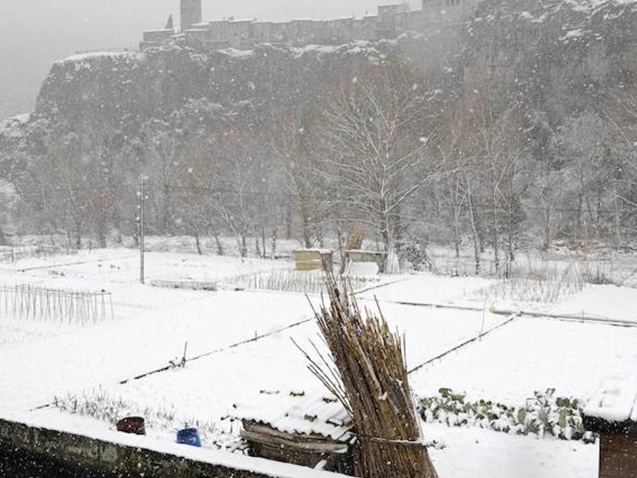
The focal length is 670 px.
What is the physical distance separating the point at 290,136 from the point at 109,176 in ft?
62.4

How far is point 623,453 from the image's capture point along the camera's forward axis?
4219 mm

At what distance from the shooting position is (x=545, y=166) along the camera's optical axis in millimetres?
43349

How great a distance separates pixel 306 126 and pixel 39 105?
4140cm

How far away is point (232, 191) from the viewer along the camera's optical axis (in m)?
39.3

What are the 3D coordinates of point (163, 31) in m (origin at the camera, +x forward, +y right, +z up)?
(80.26, -18.52, 24.92)

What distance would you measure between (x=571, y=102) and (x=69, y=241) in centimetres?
3688

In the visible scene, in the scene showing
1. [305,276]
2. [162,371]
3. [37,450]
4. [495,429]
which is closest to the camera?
[37,450]

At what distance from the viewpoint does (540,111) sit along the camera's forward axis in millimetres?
49579

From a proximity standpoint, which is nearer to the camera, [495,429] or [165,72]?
[495,429]

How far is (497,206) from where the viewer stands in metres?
30.6

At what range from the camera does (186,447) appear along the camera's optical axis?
193 inches

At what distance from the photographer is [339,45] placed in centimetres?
7182

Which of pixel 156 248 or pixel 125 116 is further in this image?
pixel 125 116

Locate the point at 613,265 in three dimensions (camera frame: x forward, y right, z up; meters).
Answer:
(27.95, 12.60, -1.12)

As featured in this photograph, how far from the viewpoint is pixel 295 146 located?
122 ft

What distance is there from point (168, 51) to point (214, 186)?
122ft

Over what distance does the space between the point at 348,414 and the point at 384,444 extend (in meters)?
0.49

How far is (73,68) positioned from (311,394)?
78183 mm

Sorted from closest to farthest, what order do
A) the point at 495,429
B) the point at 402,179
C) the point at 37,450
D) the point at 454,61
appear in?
the point at 37,450 → the point at 495,429 → the point at 402,179 → the point at 454,61

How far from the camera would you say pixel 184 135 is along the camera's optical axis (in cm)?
6145

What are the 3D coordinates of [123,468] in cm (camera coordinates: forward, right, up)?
(502, -142, -168)

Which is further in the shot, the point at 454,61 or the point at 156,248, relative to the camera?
the point at 454,61
